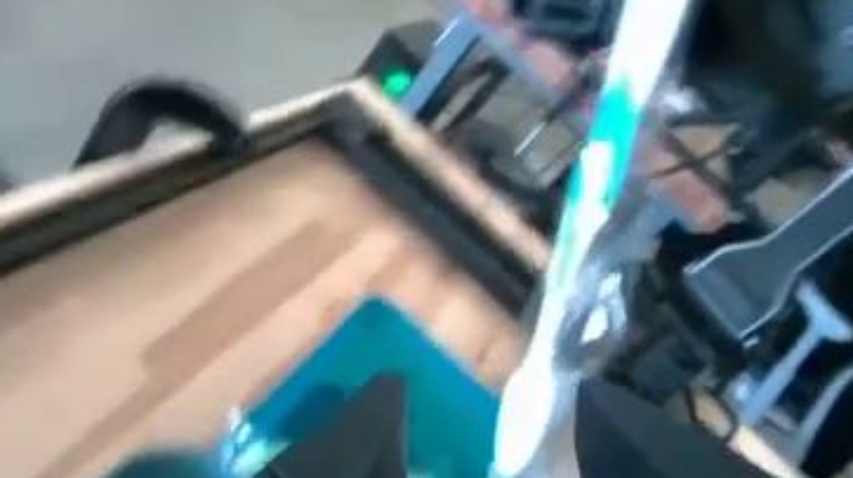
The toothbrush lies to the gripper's right.
